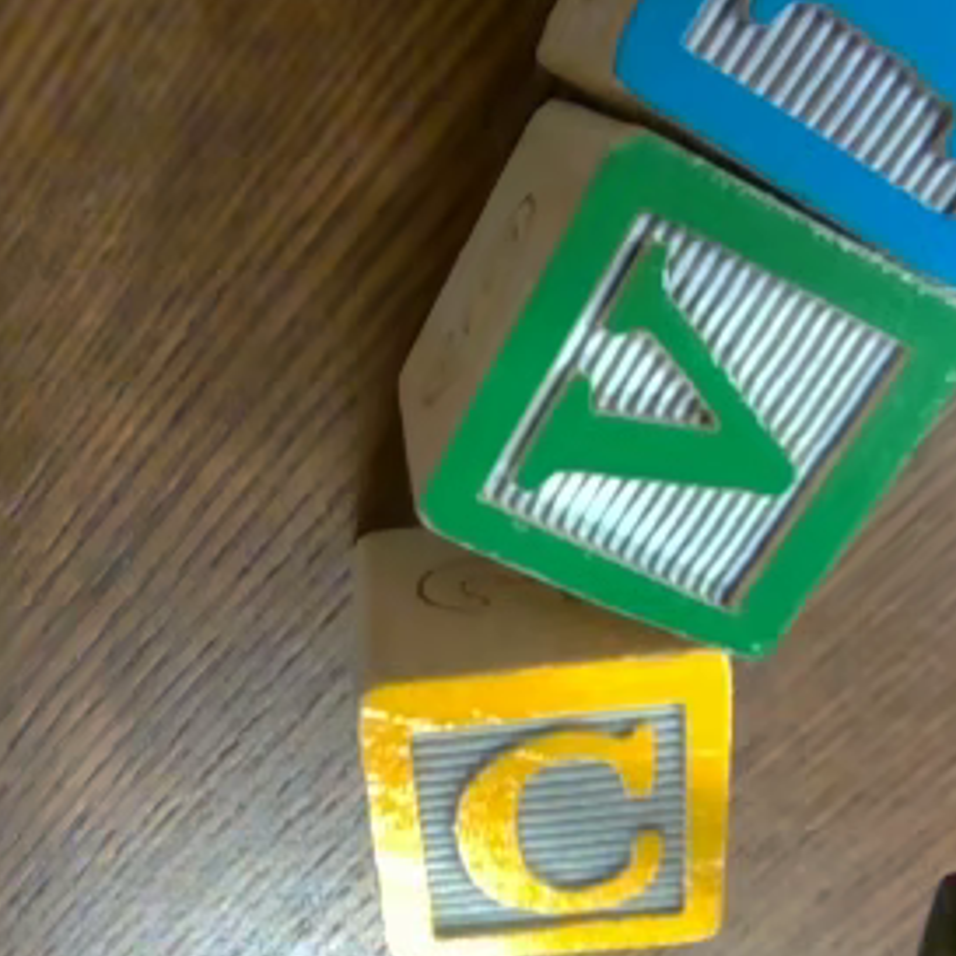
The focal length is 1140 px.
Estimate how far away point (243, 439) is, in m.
0.111
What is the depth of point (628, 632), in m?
0.090
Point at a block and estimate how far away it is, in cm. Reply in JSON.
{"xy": [681, 383], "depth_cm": 7.8}
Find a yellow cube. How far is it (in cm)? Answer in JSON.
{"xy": [548, 709], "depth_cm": 9.0}
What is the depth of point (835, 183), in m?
0.073
